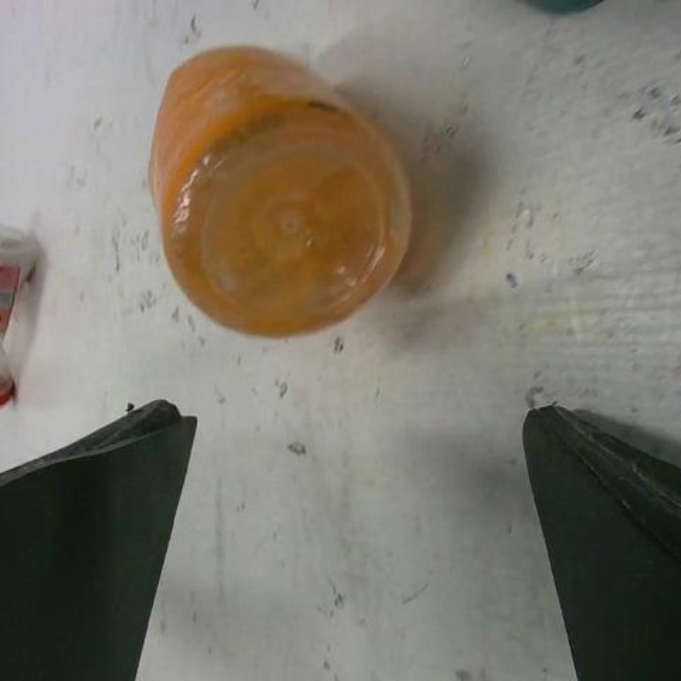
1. Quick check: width of the orange bottle at <274, 170>? (Unit: centimetres)
Approximately 5.9 cm
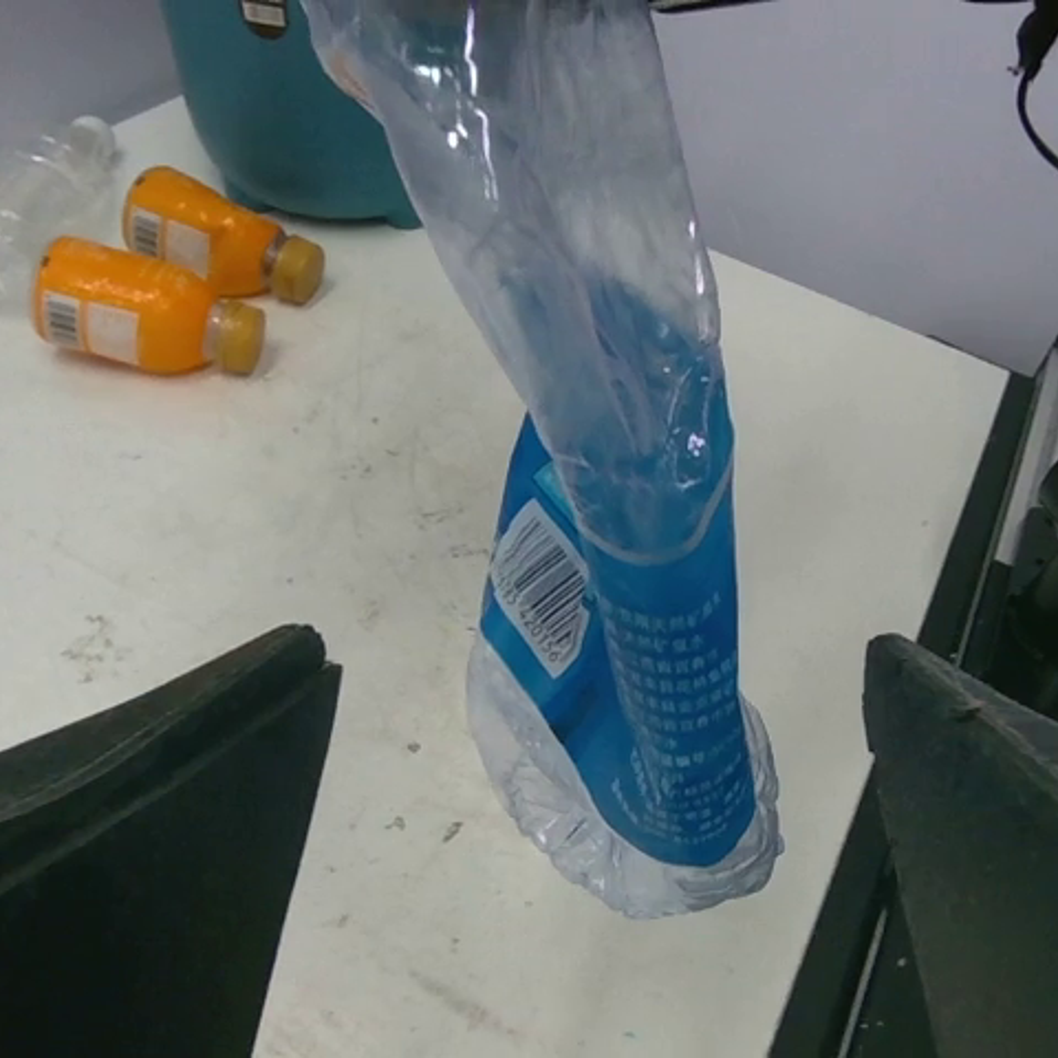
2. Quick check: width of the bottle at <126, 309>? (Unit: centimetres)
Approximately 6.2 cm
